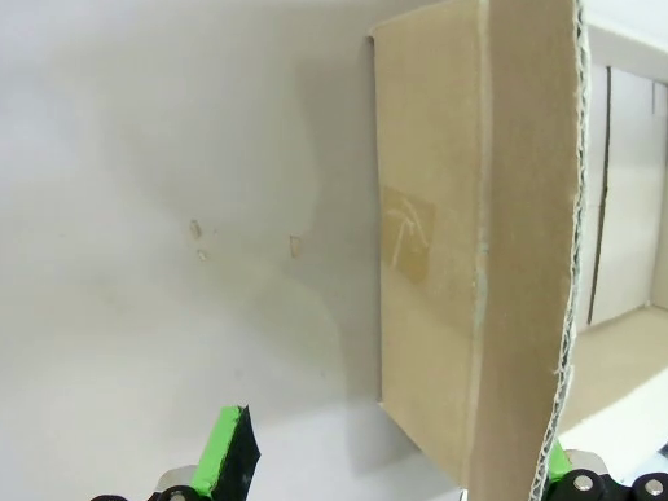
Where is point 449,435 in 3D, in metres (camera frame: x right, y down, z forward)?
(0.063, 0.101, 0.236)

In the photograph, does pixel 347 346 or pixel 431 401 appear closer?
pixel 431 401

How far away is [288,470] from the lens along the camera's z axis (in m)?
0.31

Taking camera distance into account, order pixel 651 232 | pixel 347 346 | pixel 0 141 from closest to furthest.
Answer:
1. pixel 0 141
2. pixel 347 346
3. pixel 651 232

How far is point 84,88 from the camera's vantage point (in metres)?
0.20

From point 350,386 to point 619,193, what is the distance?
0.985 ft

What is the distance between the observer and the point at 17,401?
220 millimetres

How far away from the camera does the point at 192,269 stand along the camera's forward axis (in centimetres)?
25.0

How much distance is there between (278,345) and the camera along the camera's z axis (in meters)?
0.28

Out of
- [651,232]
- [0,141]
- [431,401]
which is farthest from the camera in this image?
[651,232]

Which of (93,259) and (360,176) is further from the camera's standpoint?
(360,176)

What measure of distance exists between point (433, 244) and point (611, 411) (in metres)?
0.20

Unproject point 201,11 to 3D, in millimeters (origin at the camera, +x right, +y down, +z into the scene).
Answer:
(-70, -126, 218)

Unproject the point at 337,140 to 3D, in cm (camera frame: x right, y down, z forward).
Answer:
(0.2, -6.4, 26.6)

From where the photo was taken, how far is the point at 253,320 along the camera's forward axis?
10.67 inches

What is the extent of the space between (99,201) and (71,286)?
48 mm

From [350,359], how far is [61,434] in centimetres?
19.4

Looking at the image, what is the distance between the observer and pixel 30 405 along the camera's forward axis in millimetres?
225

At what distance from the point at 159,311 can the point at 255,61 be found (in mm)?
146

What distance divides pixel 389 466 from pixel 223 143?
0.27m

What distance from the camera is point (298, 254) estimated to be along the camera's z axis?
0.896 feet

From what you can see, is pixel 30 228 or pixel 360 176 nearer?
pixel 30 228

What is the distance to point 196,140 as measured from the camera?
234 mm
